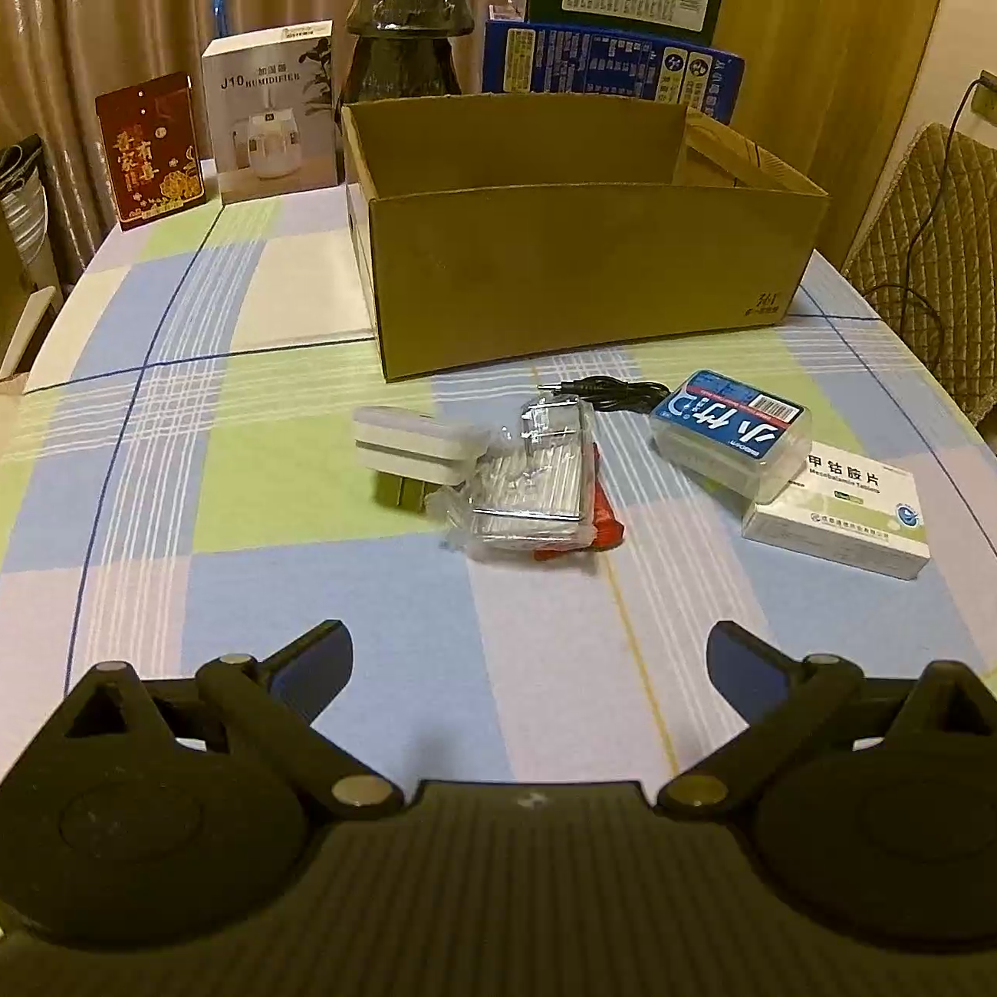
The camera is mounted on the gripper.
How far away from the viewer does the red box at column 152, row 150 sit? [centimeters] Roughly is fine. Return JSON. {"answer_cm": 40}
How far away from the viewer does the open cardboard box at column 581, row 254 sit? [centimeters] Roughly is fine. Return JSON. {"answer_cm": 33}
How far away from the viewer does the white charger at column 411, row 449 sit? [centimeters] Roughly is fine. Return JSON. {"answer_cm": 25}
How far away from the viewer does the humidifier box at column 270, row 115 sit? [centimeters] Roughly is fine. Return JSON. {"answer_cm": 42}
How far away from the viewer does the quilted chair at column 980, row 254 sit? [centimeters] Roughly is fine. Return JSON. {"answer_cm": 63}
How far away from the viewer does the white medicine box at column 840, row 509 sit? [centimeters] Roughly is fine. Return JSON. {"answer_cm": 30}
